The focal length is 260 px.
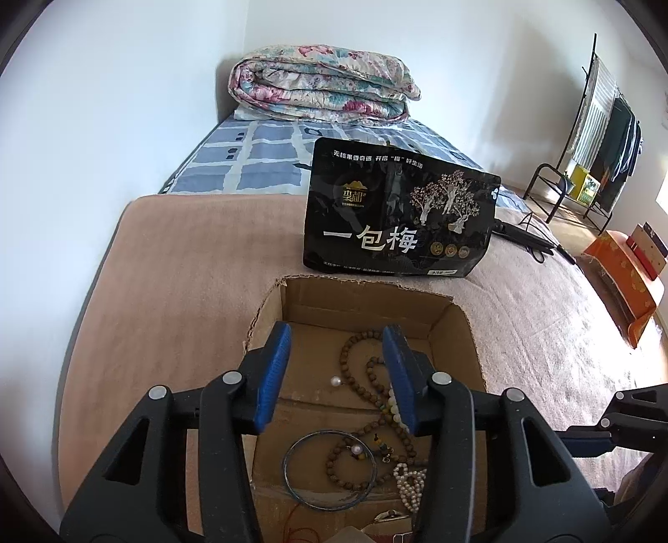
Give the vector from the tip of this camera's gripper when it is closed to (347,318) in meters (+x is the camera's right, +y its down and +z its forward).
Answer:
(0.012, 0.017, 0.107)

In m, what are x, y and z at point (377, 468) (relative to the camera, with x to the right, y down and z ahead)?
(0.032, 0.157, 0.150)

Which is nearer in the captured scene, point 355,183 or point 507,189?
point 355,183

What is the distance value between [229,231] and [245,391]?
0.295m

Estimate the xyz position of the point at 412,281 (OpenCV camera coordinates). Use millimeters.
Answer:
(99, 23, 321)

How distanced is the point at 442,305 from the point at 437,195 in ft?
0.410

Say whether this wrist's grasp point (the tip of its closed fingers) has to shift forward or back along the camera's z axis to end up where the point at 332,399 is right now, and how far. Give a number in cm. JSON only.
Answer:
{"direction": "forward", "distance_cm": 6.3}

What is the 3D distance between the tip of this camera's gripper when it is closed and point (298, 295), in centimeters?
9.8

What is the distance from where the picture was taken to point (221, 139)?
65.9cm

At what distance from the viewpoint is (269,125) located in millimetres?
770

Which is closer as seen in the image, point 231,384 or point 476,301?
point 231,384

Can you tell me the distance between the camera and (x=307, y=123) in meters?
0.850

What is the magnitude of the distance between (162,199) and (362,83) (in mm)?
823

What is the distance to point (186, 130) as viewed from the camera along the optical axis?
0.528 m

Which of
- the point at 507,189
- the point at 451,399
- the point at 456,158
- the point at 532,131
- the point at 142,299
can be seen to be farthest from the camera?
the point at 532,131

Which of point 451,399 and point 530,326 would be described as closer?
point 451,399

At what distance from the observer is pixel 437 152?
0.858 meters

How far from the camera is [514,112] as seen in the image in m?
1.320

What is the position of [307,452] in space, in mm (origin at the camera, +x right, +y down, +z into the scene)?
(-21, 145, 158)

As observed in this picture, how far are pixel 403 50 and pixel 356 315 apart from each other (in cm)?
152.5

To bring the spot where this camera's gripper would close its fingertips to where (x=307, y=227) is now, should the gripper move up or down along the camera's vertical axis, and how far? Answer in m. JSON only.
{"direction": "up", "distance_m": 0.072}

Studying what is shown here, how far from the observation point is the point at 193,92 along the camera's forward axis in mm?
503

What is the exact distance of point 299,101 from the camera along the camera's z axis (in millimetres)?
798

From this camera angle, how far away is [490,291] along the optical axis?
0.327m

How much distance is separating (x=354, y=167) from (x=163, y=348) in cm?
26.1

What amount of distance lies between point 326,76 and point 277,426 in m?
1.006

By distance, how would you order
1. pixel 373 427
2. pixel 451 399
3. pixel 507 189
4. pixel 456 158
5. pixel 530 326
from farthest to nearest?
pixel 456 158 → pixel 507 189 → pixel 530 326 → pixel 373 427 → pixel 451 399
